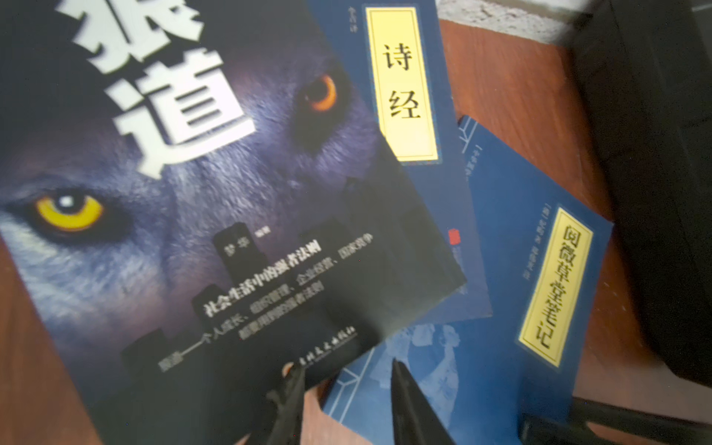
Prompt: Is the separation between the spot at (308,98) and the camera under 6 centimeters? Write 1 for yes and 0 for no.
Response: 0

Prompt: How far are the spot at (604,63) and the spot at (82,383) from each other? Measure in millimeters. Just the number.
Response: 343

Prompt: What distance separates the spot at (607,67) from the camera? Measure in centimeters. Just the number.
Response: 18.3

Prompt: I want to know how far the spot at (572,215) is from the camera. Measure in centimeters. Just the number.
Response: 17.6

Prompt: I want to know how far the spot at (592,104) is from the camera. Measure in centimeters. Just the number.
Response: 19.5

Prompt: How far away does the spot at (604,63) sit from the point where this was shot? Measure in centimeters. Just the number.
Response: 18.6

